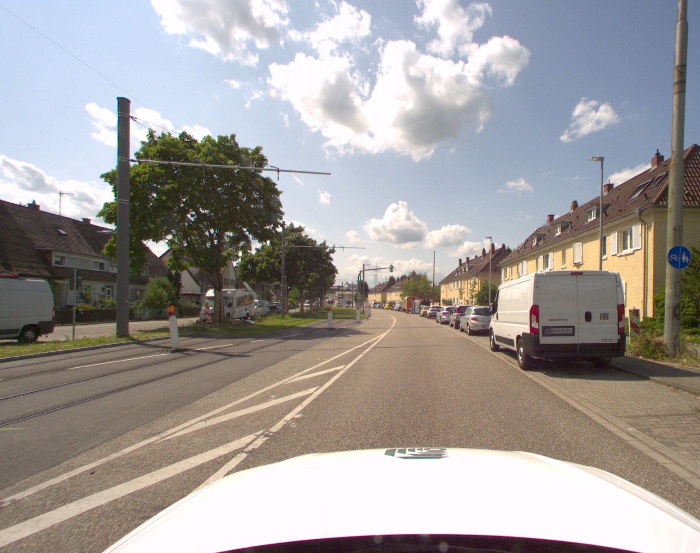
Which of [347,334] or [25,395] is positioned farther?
[347,334]

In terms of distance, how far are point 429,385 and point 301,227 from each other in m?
46.5

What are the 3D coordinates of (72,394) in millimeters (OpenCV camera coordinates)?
(-4765, 2085, 7423)

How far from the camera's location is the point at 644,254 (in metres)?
17.1

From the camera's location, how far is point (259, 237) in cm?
2991

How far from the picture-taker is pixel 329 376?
319 inches

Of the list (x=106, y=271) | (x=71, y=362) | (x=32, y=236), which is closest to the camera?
(x=71, y=362)

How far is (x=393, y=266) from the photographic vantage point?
41938 mm

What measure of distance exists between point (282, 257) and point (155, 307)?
14598mm

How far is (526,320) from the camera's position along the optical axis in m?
7.79

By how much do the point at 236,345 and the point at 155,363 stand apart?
456 centimetres

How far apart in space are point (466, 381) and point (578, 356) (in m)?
3.39

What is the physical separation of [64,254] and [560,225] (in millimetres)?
41822

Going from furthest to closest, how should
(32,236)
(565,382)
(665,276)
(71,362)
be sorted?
1. (32,236)
2. (665,276)
3. (71,362)
4. (565,382)

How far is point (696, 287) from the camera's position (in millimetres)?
13038

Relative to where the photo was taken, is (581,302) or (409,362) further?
(409,362)

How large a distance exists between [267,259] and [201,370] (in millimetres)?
38262

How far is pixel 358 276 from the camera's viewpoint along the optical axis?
42.0 m

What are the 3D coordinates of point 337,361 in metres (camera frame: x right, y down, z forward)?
(-0.27, 2.25, 10.20)

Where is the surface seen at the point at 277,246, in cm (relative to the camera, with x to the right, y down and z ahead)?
(-828, -342, 4870)

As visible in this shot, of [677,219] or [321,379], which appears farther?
[677,219]

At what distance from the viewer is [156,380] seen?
27.7 feet

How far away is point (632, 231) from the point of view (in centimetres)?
1878
